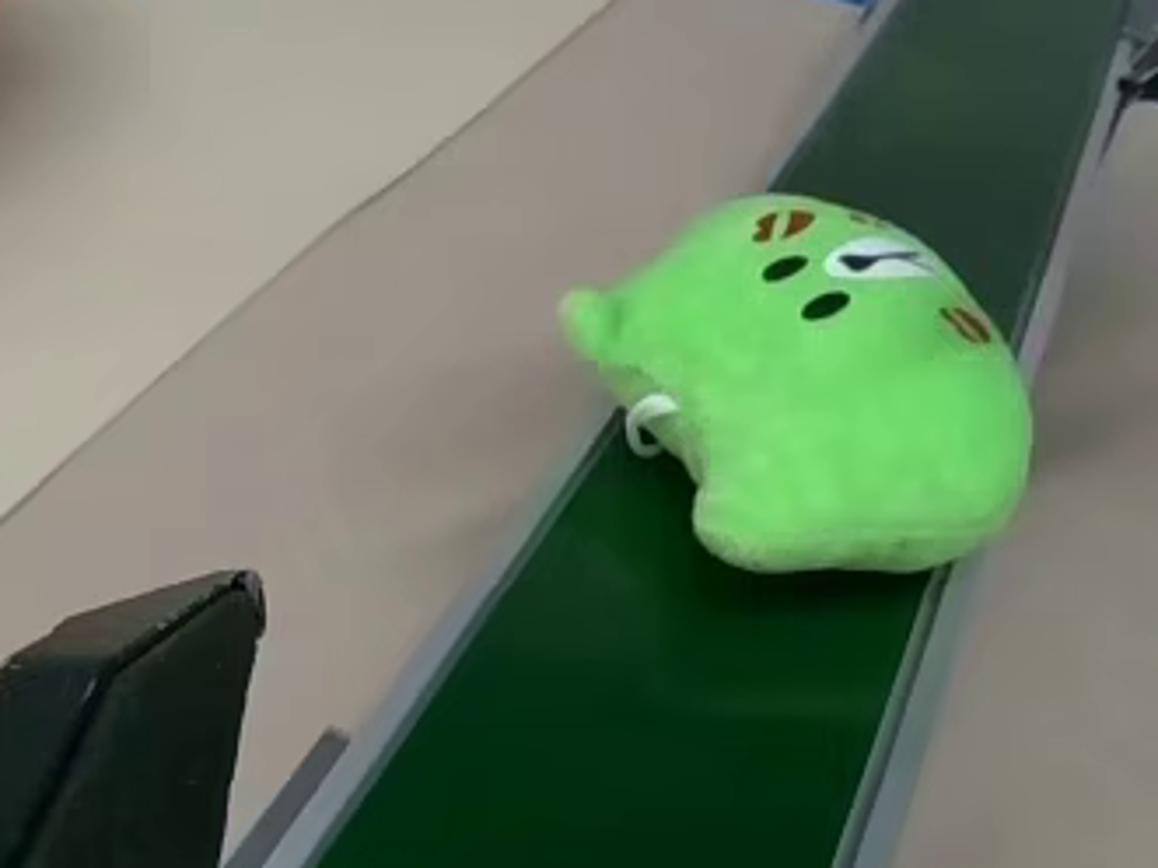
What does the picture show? A bright green plush toy with a face lies on a dark green conveyor belt, with a black gripper finger at the lower left.
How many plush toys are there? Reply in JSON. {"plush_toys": 1}
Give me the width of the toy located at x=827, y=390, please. 2.5in
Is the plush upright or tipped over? The plush is tipped over.
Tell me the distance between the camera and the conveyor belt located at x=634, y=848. 8.0in
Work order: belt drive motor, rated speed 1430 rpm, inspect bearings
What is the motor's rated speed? The motor's rated speed is 1430 rpm.
